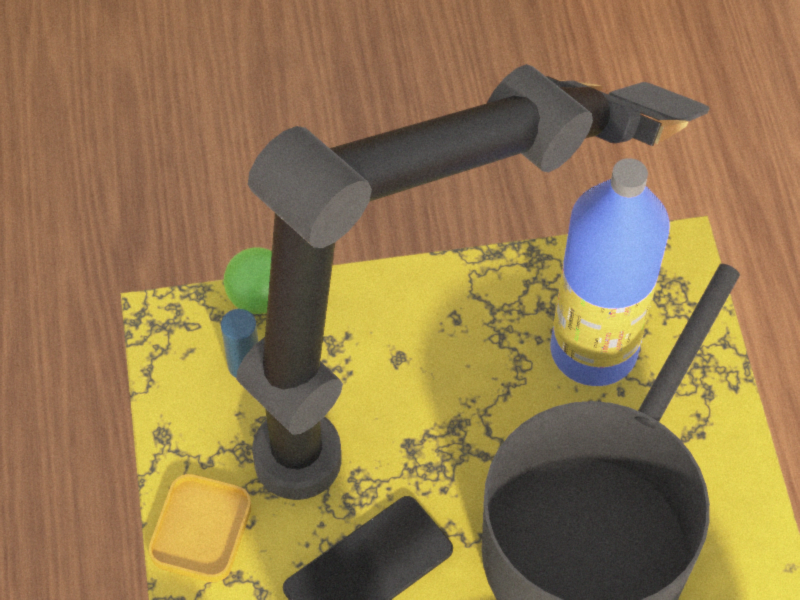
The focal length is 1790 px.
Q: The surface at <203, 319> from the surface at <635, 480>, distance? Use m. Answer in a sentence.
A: The Euclidean distance from the surface at <203, 319> to the surface at <635, 480> measures 0.46 metres.
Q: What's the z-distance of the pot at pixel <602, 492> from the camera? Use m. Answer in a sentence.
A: The camera is separated from the pot at pixel <602, 492> by 1.71 metres.
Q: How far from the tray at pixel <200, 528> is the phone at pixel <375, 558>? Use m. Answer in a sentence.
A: The distance of the phone at pixel <375, 558> from the tray at pixel <200, 528> is about 0.17 metres.
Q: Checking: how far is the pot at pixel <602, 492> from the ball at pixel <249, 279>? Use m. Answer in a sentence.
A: Going straight from the pot at pixel <602, 492> to the ball at pixel <249, 279> covers 0.40 metres.
